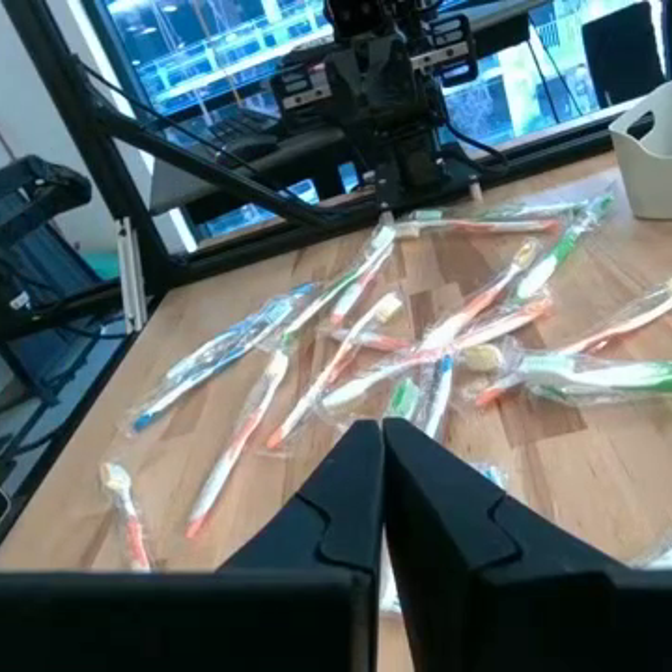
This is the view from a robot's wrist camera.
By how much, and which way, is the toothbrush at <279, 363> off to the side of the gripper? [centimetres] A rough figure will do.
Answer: Left by 6 centimetres.
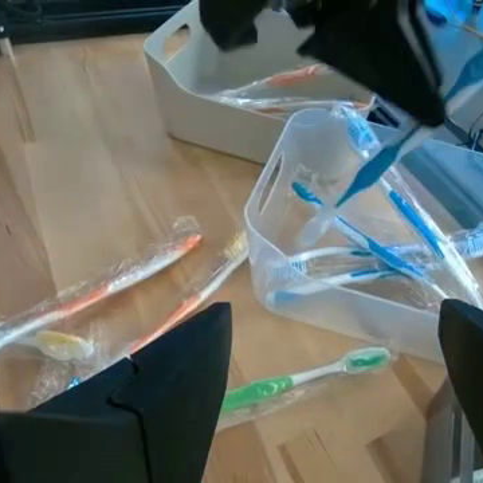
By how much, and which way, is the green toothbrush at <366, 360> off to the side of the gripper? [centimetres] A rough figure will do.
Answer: Right by 3 centimetres.
